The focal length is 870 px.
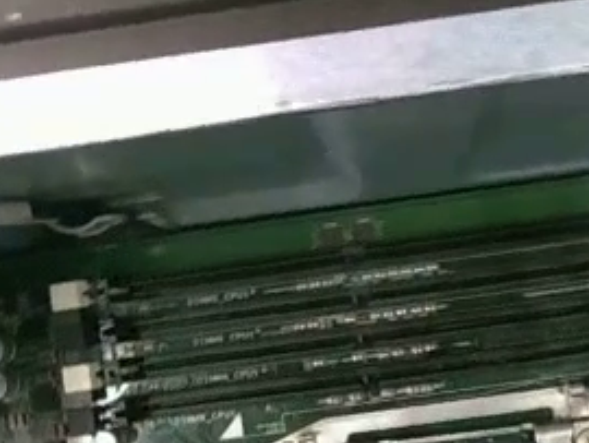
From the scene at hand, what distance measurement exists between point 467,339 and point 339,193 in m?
0.050

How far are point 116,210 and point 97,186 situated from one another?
0.025m

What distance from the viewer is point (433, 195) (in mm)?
219

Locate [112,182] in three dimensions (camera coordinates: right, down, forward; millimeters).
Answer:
(-37, -8, 182)

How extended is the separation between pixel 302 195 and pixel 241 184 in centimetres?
2.3

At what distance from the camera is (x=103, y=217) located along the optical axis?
8.26 inches

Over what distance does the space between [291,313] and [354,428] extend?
0.034 m

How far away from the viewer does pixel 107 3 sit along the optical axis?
79 millimetres

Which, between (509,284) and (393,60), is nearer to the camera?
(393,60)

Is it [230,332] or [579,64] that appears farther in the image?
[230,332]

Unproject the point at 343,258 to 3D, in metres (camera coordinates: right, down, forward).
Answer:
(0.013, 0.010, 0.223)

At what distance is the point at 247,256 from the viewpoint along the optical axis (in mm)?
226

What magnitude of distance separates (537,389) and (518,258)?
34 mm

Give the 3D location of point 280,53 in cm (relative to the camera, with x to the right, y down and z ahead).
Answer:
(-0.1, -1.4, 7.7)

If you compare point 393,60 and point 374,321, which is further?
point 374,321

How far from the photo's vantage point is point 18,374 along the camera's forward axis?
0.231m

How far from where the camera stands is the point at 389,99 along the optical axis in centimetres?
7.7

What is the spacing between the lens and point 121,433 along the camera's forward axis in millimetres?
224

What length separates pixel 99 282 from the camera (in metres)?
0.220

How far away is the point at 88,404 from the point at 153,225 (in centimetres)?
4.8

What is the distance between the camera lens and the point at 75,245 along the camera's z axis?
0.749 ft
